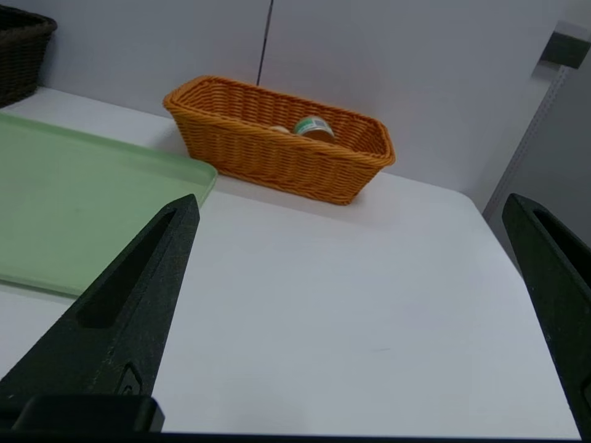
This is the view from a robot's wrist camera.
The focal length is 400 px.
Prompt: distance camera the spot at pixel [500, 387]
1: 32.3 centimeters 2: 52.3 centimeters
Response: 1: 32.3 centimeters

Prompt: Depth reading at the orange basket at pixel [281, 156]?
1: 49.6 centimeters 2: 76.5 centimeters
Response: 1: 49.6 centimeters

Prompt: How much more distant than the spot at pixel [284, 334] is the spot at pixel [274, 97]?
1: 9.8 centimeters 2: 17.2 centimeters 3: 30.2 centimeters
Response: 3: 30.2 centimeters

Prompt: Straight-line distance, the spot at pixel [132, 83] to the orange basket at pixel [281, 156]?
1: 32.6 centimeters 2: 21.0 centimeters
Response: 1: 32.6 centimeters

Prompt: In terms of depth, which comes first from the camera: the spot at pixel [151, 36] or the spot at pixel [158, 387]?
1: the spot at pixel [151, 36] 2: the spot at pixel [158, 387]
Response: 2: the spot at pixel [158, 387]

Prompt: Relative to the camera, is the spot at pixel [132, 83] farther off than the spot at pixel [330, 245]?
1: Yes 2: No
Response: 1: Yes

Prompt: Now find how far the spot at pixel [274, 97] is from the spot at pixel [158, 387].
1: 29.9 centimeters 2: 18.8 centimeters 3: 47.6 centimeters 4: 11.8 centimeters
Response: 3: 47.6 centimeters

